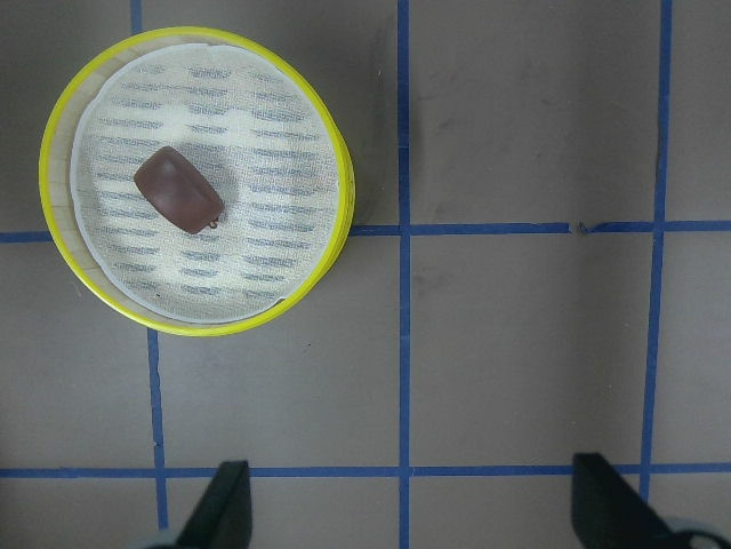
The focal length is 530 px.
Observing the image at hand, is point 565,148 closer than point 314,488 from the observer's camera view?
Yes

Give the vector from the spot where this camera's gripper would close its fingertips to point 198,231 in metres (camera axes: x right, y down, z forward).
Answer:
(-0.141, -0.089, 0.234)

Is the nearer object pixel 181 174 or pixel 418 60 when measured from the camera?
pixel 181 174

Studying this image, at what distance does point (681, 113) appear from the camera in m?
0.48

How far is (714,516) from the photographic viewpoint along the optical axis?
52.9 cm

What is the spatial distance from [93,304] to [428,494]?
14.92 inches

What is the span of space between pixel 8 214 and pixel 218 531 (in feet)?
1.66

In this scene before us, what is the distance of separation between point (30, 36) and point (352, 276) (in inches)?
14.48

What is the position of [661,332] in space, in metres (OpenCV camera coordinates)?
(0.278, 0.059, 0.507)

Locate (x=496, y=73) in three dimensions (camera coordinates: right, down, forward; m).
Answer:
(0.112, -0.179, 0.479)

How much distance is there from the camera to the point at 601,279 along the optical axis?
0.50 metres

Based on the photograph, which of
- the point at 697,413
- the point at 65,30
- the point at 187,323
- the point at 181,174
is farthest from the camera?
the point at 697,413

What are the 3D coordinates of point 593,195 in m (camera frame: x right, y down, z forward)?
(0.206, -0.071, 0.492)

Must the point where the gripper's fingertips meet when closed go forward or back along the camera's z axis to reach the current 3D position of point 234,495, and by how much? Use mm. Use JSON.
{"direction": "back", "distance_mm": 32}

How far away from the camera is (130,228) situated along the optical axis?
0.41 meters

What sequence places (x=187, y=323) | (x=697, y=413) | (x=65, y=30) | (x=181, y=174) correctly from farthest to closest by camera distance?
(x=697, y=413) → (x=65, y=30) → (x=187, y=323) → (x=181, y=174)

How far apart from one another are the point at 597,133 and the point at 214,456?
0.48 metres

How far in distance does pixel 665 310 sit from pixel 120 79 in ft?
1.69

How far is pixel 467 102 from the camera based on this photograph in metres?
0.48

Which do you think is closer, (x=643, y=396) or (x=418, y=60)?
(x=418, y=60)

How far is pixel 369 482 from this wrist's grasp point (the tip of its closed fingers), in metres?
0.40

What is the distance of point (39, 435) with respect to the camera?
0.53 metres

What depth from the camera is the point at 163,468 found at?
0.53m

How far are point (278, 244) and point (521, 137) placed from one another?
24.5cm

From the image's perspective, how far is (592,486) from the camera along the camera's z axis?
132mm

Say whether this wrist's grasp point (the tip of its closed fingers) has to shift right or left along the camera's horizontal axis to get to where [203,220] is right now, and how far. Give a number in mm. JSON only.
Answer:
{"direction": "left", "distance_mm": 134}

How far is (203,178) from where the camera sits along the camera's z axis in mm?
389
